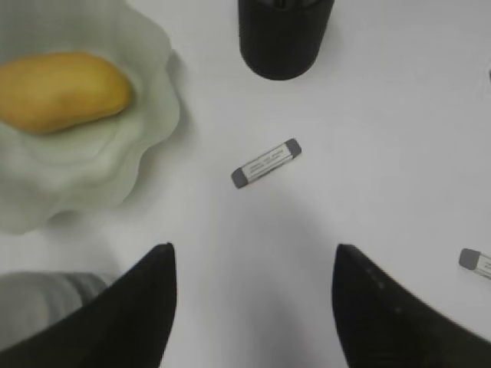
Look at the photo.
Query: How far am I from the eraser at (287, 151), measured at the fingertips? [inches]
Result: 8.7 inches.
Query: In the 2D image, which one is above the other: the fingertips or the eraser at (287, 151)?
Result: The eraser at (287, 151).
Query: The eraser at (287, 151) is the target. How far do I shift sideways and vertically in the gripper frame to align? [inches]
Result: Right by 1.3 inches; down by 1.1 inches.
